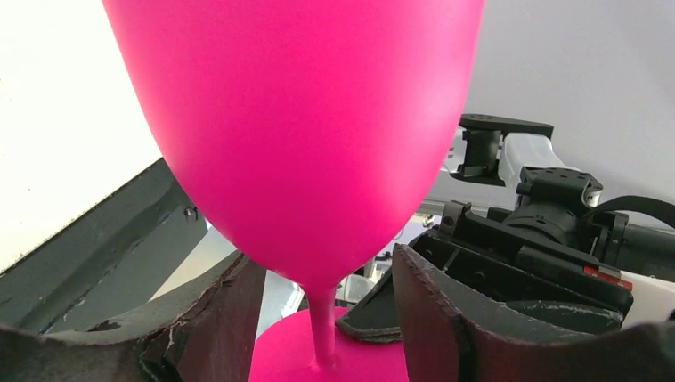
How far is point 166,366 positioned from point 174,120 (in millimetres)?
47

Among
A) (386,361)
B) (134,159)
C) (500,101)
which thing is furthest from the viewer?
(500,101)

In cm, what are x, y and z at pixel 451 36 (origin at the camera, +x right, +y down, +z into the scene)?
(2.1, -2.9, 7.2)

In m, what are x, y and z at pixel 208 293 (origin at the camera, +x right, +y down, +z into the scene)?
(-0.031, 0.024, 0.091)

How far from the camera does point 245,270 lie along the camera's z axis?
0.114 m

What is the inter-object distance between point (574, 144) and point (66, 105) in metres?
0.795

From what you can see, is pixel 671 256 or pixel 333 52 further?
pixel 671 256

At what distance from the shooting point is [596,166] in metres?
0.748

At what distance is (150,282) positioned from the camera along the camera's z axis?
40.5 cm

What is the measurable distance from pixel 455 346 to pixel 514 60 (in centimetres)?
73.4

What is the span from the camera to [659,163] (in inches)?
28.22

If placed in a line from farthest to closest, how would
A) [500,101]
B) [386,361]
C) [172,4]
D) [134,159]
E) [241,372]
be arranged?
[500,101] > [134,159] > [386,361] > [241,372] > [172,4]

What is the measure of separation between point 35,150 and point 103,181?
6.6 cm

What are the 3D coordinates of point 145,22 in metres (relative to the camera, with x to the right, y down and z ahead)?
(-0.034, -0.030, 0.068)

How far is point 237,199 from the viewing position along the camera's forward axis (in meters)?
0.088

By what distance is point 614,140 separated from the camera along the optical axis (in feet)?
2.347

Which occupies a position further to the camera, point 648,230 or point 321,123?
point 648,230

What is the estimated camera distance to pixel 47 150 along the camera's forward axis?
0.275 metres

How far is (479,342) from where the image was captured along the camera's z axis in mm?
61

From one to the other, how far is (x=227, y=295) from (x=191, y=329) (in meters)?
0.023

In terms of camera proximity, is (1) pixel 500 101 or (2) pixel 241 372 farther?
(1) pixel 500 101

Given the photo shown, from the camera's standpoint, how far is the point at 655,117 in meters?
0.681

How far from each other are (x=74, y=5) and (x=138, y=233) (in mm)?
203
